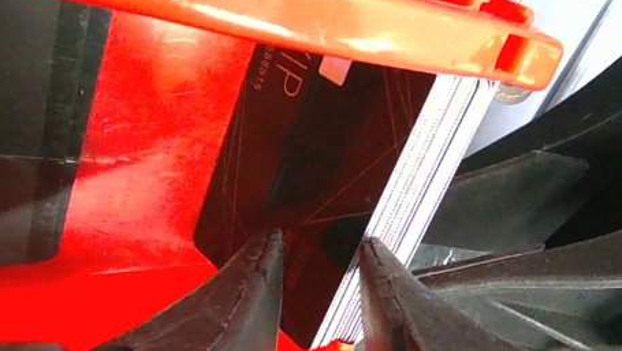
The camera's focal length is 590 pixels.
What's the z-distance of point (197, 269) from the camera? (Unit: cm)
19.4cm
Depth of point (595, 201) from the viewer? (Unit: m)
0.201m
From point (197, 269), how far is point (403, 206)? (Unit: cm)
8.0cm
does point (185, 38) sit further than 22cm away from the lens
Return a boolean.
False
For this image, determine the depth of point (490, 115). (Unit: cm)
22.9cm
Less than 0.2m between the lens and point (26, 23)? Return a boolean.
True
